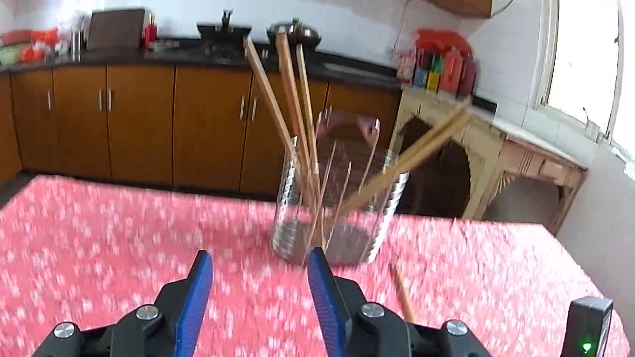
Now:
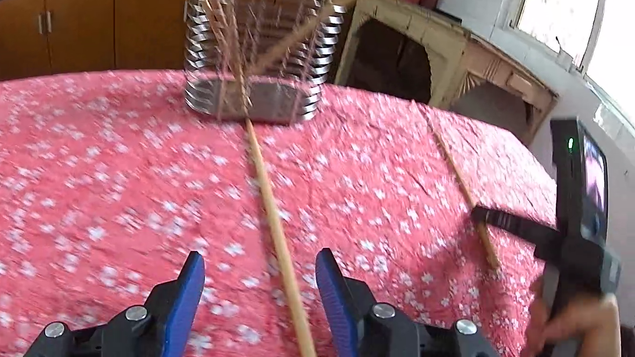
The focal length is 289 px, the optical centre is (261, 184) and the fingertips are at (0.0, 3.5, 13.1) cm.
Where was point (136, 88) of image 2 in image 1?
[225, 223]
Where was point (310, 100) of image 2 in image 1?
[375, 245]
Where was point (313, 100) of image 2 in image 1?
[376, 243]
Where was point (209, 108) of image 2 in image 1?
[291, 249]
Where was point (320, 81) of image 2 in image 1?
[383, 225]
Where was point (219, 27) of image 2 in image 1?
[310, 196]
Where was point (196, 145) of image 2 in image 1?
[287, 288]
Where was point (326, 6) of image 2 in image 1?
[393, 169]
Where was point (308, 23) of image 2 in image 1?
[377, 180]
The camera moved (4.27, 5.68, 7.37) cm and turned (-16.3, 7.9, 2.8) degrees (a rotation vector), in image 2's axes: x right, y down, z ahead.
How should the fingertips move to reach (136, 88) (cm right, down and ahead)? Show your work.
In image 1: (225, 223)
Lens distortion: too large to triangulate
Depth ≈ 29.7 cm
Right of the camera ≈ -14.3 cm
Down from the camera ≈ -11.0 cm
Offset = (right, down, depth) − fingertips = (-14.3, -11.0, 29.7) − (0.0, 3.5, 13.1) = (-14.3, -14.5, 16.6) cm
Between the fingers? no
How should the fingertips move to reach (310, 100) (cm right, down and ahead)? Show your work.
In image 1: (375, 245)
Lens distortion: too large to triangulate
Depth ≈ 28.1 cm
Right of the camera ≈ 5.0 cm
Down from the camera ≈ -8.5 cm
Offset = (right, down, depth) − fingertips = (5.0, -8.5, 28.1) − (0.0, 3.5, 13.1) = (5.0, -12.0, 15.0) cm
Between the fingers? no
